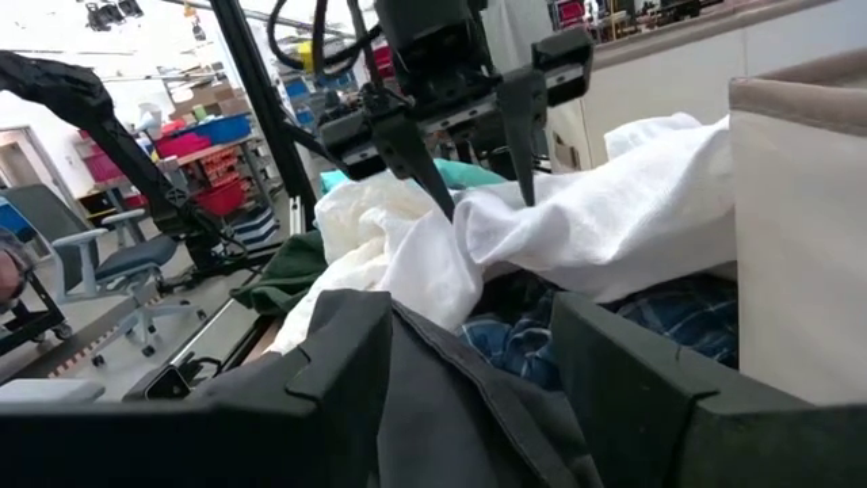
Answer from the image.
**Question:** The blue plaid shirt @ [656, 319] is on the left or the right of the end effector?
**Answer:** From what I can see, right.

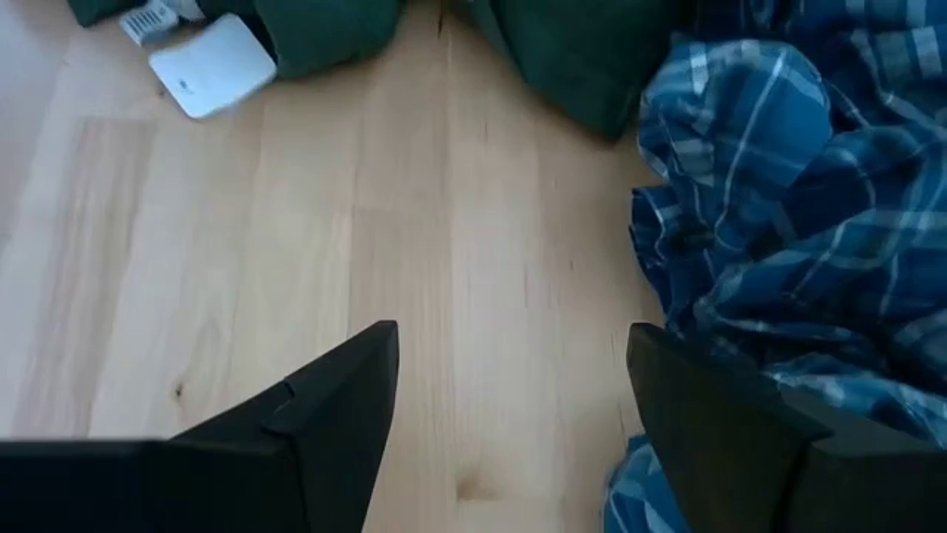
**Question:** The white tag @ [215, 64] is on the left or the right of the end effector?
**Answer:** From what I can see, left.

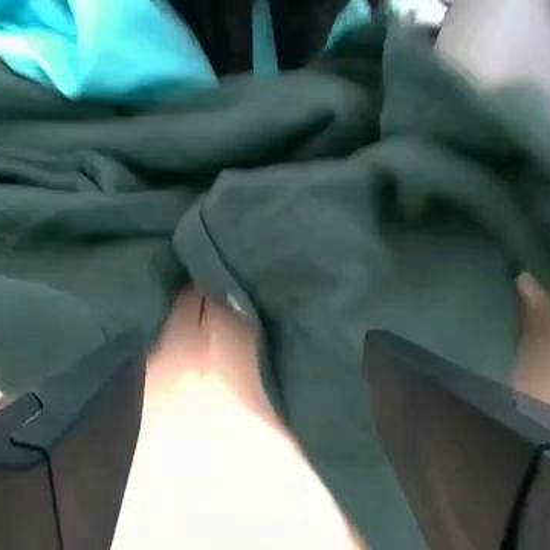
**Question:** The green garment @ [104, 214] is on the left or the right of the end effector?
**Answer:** From what I can see, left.

